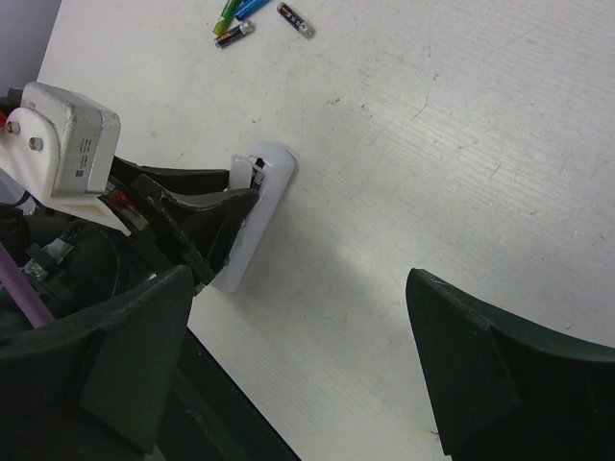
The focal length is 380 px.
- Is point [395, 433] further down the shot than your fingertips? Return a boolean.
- true
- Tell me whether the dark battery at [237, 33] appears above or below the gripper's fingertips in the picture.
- above
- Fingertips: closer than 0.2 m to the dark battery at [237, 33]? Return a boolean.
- false
